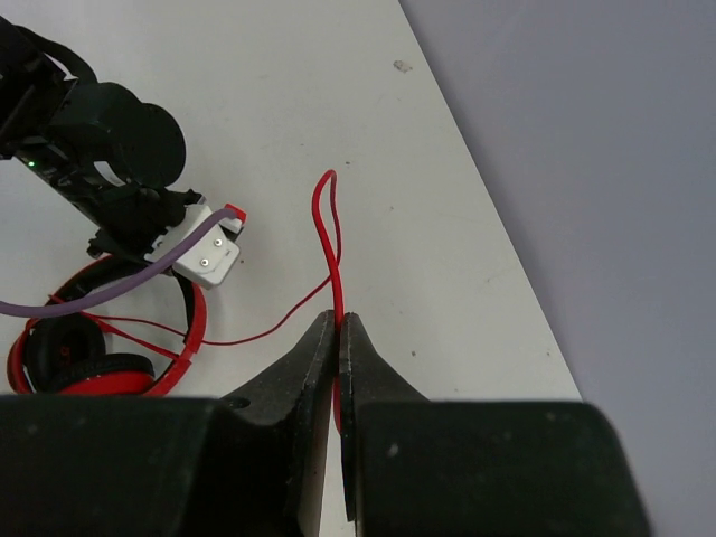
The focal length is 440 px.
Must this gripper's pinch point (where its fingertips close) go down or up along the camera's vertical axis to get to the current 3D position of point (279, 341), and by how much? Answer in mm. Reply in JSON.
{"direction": "down", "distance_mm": 64}

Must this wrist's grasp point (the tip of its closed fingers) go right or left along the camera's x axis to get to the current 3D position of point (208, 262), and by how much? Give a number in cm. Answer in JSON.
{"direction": "left", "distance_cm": 11.4}

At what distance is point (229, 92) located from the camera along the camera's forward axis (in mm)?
623

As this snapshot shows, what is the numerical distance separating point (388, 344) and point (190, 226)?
0.293 m

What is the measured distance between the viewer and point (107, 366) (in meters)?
0.391

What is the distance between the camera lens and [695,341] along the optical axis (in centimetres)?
46.1

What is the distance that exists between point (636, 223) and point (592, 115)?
134 mm

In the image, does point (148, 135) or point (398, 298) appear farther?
point (398, 298)

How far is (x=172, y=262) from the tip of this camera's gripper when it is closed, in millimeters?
226

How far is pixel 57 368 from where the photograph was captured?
0.398m

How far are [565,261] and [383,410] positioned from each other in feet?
2.052

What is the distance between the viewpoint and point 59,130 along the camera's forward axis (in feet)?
0.912

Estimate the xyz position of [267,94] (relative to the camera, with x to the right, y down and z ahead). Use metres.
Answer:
(-0.132, -0.264, 0.637)

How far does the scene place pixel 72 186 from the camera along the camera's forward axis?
32.5 cm

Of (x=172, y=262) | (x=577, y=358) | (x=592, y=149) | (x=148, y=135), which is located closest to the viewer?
(x=148, y=135)

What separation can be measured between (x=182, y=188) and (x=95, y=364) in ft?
0.840

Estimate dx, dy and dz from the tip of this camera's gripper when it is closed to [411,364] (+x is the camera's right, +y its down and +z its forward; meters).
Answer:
(0.074, 0.098, 0.416)

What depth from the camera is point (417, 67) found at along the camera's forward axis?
73.0 cm

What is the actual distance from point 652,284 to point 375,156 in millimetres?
395

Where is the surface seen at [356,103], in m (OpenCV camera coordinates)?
(-0.003, -0.265, 0.674)

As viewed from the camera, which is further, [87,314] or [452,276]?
[452,276]

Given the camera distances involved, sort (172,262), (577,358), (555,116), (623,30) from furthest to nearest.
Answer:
(577,358)
(555,116)
(623,30)
(172,262)

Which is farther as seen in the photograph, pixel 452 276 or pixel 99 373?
pixel 452 276

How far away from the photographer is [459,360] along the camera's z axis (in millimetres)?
584

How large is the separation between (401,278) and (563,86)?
31.0 cm

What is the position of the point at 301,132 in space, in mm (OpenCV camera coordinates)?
(-82, -206, 631)

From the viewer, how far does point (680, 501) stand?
1.721 feet
